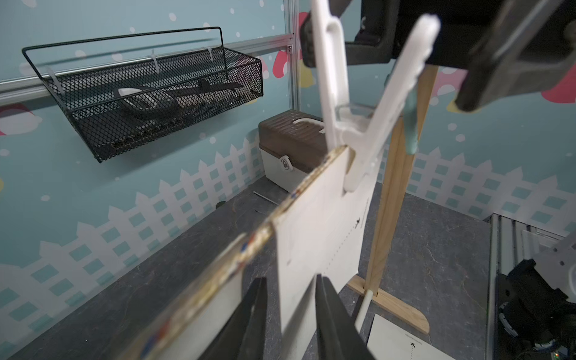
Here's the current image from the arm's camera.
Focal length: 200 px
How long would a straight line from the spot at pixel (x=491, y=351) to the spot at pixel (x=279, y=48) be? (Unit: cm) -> Looks like 91.7 cm.
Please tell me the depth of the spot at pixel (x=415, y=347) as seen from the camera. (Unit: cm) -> 37.8 cm from the camera.
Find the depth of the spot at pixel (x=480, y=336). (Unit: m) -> I'd estimate 0.385 m.
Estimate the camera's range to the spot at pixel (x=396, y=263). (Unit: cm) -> Roughly 50.4 cm from the viewpoint.
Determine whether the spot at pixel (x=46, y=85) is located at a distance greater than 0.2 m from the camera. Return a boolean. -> true
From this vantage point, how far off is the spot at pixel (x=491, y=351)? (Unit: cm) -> 36.9 cm or so.
